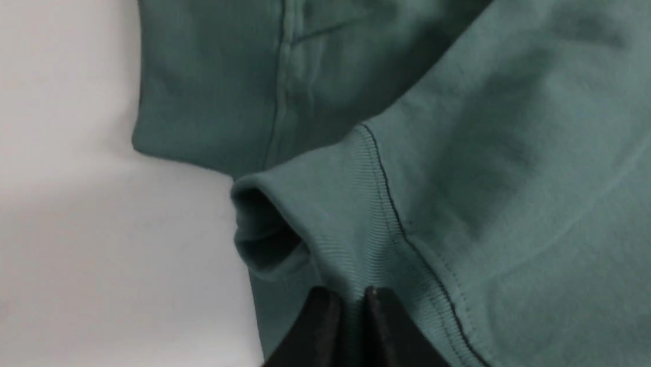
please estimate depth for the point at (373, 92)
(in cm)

21.5

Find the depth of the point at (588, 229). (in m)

0.186

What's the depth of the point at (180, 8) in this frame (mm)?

211

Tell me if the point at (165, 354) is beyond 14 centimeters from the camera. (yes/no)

Yes.

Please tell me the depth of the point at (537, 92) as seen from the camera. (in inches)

7.2

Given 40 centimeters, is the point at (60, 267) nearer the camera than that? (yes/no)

Yes.

